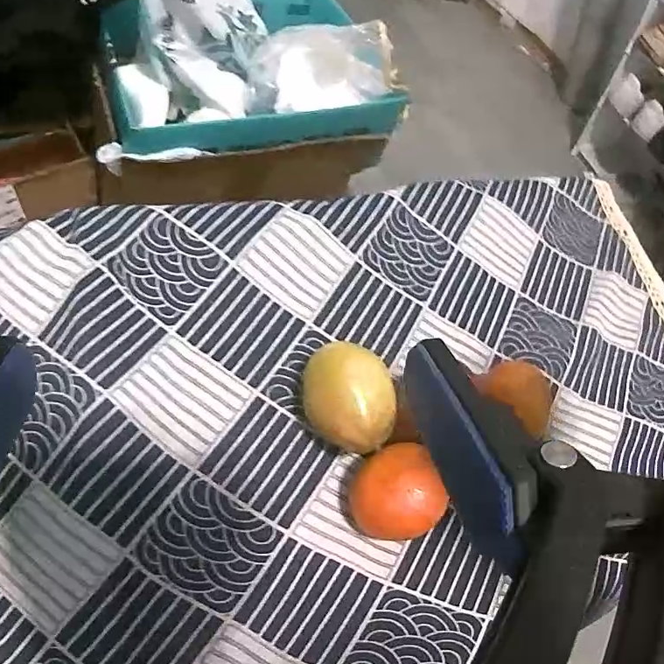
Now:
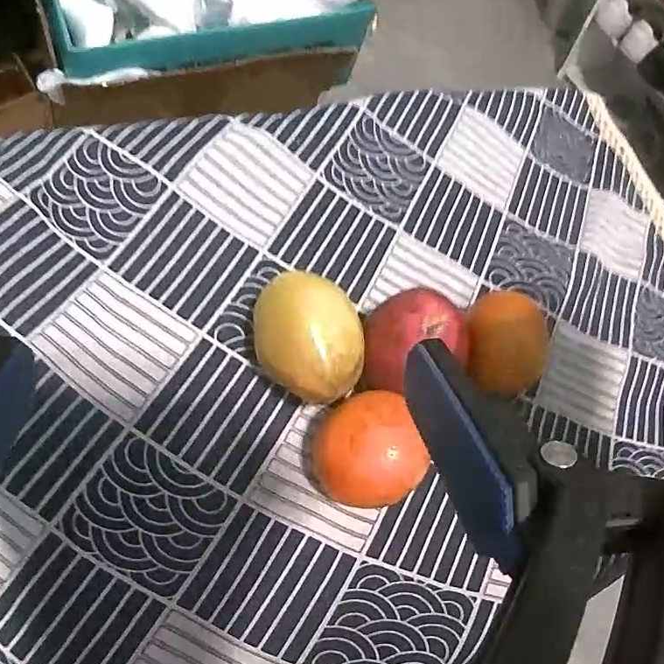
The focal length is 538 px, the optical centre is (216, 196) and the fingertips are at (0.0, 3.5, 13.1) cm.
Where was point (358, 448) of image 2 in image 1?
[389, 490]
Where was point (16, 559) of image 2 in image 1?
[93, 581]
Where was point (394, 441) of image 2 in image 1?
[421, 483]
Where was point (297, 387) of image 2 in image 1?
[338, 437]
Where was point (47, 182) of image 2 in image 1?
[121, 253]
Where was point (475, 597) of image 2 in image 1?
[484, 618]
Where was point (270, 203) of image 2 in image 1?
[316, 281]
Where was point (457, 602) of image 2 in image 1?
[469, 622]
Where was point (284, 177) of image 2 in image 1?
[328, 258]
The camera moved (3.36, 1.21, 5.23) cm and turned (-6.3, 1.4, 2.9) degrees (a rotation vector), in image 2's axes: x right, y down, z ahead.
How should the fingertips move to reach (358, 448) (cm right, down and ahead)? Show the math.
Same point in image 1: (389, 490)
Lens distortion: too large to triangulate
Estimated depth ≈ 23.4 cm
Right of the camera ≈ 6.9 cm
Down from the camera ≈ 12.3 cm
From the fingertips = (right, down, depth) - fingertips = (6.9, 12.3, 23.4) - (0.0, 3.5, 13.1) = (6.9, 8.8, 10.3) cm
Between the fingers? no
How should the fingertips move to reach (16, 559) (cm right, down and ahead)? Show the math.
Same point in image 1: (93, 581)
Lens distortion: too large to triangulate
Estimated depth ≈ 20.6 cm
Right of the camera ≈ -9.8 cm
Down from the camera ≈ 17.8 cm
From the fingertips = (right, down, depth) - fingertips = (-9.8, 17.8, 20.6) - (0.0, 3.5, 13.1) = (-9.8, 14.3, 7.5) cm
Between the fingers? no
